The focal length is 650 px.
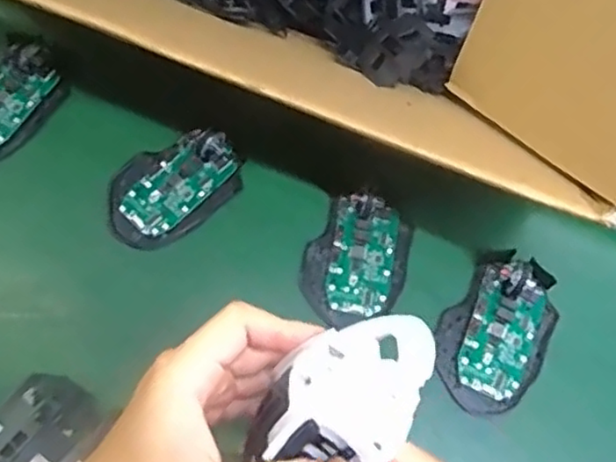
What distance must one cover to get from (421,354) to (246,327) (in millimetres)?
77

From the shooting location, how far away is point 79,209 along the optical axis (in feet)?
1.607

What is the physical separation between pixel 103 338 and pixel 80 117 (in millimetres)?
176

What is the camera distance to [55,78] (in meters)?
0.521

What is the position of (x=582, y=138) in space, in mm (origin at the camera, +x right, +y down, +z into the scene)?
(161, -55, 383)

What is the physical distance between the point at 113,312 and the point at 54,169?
0.121 metres

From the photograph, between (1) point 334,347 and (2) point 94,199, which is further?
(2) point 94,199

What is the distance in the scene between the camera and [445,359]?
0.469 m

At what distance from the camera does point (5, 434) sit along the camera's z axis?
0.407 m

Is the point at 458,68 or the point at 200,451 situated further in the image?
the point at 458,68

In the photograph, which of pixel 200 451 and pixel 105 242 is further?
pixel 105 242

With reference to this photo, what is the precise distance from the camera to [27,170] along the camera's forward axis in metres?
0.499

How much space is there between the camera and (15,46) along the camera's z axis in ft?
1.674

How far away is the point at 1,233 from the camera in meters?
0.483

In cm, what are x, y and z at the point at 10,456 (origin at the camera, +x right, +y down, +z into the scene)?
(-17.7, 13.3, 40.1)

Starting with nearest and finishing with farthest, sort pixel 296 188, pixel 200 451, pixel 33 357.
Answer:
pixel 200 451 < pixel 33 357 < pixel 296 188

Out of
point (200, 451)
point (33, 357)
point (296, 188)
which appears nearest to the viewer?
point (200, 451)

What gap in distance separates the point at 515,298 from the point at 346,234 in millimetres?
131

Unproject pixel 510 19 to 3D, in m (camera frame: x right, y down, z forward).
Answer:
(0.139, -0.145, 0.440)

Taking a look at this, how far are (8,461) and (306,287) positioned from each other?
218 mm

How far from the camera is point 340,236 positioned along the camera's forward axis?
0.486m

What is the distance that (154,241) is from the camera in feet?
1.596

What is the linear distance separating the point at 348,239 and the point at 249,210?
8.0 cm
